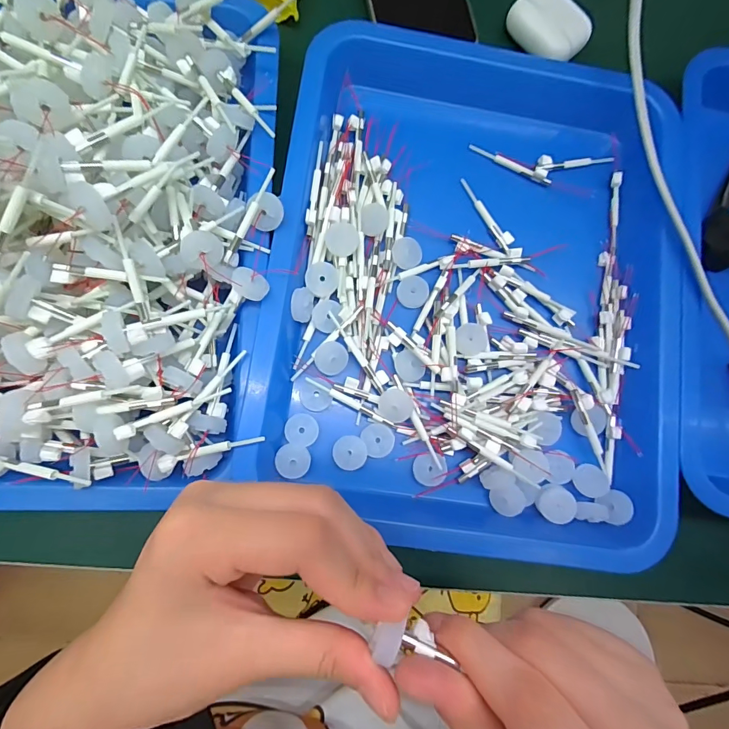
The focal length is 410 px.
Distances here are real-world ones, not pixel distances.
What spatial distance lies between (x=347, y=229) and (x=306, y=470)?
0.154 meters

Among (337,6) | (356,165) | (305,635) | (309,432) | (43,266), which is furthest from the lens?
(337,6)

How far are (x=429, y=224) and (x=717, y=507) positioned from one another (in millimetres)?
253

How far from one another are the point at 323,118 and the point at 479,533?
301 millimetres

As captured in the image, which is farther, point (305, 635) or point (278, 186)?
point (278, 186)

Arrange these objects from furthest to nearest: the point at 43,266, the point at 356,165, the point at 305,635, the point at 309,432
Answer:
the point at 356,165 > the point at 309,432 > the point at 43,266 > the point at 305,635

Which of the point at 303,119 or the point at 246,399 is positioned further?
the point at 303,119

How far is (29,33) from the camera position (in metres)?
0.228

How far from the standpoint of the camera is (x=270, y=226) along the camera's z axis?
24.2 cm

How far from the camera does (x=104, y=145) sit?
206 mm

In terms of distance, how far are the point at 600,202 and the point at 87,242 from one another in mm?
329

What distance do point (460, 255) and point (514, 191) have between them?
2.63 inches

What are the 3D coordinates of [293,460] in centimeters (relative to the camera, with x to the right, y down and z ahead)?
(-4.3, 5.8, 24.6)

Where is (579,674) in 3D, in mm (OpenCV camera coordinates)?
(70, 101, 134)

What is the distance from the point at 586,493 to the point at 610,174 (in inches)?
9.00

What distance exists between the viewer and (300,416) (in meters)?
0.254

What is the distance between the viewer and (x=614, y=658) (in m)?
0.147

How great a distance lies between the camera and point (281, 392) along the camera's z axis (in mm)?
257

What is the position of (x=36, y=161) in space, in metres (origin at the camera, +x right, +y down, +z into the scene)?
(-0.142, -0.088, 0.176)

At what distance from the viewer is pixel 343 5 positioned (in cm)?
33.6

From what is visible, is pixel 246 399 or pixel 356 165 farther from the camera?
pixel 356 165

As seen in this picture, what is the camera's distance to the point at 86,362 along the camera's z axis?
201 mm

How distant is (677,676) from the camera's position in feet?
3.046
